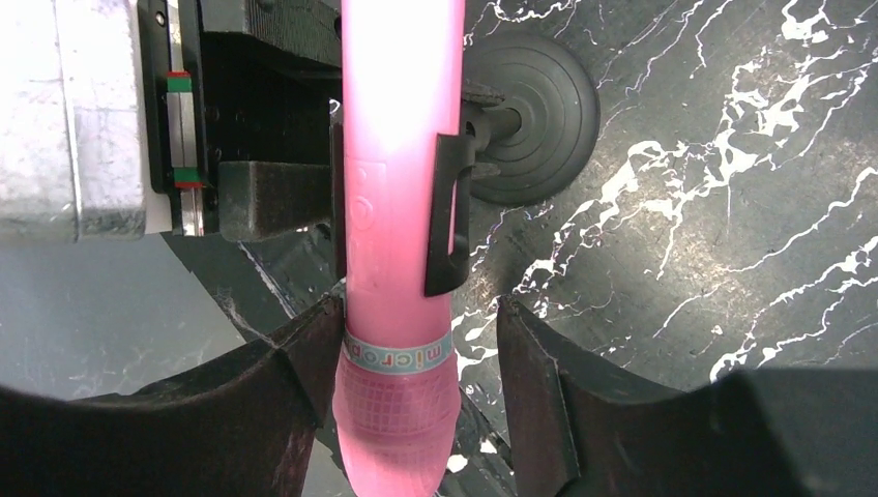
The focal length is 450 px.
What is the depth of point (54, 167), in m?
0.065
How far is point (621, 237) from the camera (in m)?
0.301
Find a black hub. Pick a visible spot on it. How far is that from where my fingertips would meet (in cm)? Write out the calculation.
Where the fingertips would meet: pixel (416, 306), depth: about 14.9 cm
Black hub: pixel (517, 62), depth: about 31.5 cm
Forward = object depth - fingertip depth = 31.5 - 14.9 = 16.6 cm
Right of the fingertips: about 6.2 cm
Down from the fingertips: about -15.2 cm
Total distance = sqrt(forward^2 + right^2 + down^2) = sqrt(16.6^2 + 6.2^2 + (-15.2)^2) = 23.3 cm
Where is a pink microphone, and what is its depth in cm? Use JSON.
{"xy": [398, 392], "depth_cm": 13.4}
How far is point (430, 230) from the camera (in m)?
0.125
